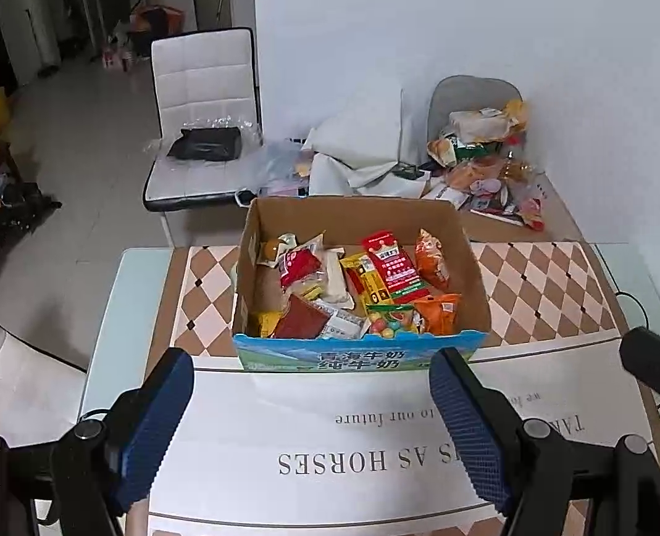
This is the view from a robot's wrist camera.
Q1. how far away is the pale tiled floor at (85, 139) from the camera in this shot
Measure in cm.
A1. 206.8 centimetres

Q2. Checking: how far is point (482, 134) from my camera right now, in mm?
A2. 1079 millimetres

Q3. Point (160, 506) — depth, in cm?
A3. 38.0 centimetres

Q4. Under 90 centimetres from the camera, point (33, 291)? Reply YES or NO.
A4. NO

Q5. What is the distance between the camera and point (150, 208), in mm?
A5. 1138 millimetres

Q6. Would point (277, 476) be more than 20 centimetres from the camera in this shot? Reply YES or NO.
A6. YES

